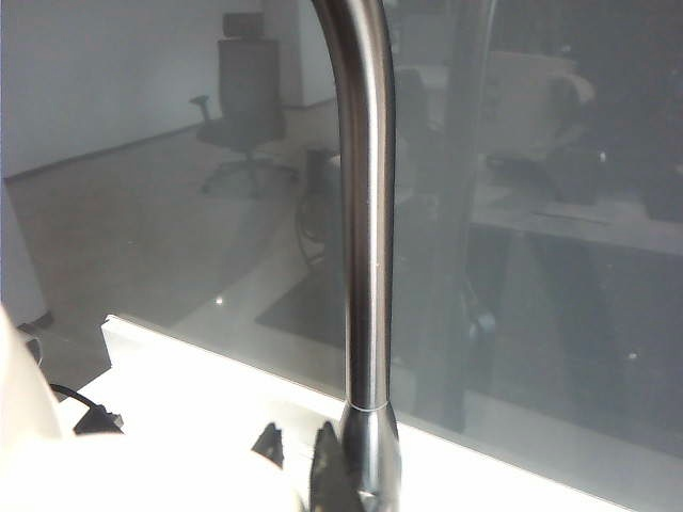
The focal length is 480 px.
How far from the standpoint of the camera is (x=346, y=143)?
0.196 m

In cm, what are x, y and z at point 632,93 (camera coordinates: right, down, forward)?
(12.5, -7.1, 21.4)

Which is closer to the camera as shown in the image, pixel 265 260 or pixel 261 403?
pixel 265 260

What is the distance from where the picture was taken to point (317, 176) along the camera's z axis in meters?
0.314

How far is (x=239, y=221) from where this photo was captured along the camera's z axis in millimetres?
364

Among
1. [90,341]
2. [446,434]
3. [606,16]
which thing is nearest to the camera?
[606,16]

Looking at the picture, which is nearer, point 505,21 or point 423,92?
point 505,21

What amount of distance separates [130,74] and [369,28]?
251mm

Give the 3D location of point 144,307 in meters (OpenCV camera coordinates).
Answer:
(-0.196, 0.052, 0.471)

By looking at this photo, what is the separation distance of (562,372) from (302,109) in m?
0.222

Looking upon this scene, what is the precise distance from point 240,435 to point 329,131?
285mm

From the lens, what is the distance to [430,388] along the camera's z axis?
342 millimetres

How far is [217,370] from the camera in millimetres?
436

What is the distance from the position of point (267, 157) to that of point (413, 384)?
7.45 inches

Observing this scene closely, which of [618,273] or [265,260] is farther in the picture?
[265,260]

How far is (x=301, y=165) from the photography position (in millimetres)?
316

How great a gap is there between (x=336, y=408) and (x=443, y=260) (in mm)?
161

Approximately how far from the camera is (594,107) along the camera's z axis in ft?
0.732

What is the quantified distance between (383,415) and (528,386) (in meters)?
0.100

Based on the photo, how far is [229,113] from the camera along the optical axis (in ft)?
1.067

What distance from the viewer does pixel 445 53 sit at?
244 millimetres

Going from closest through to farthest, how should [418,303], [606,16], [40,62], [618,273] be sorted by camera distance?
[606,16] < [618,273] < [418,303] < [40,62]

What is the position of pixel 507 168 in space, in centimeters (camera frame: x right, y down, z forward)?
(8.3, -4.5, 25.3)
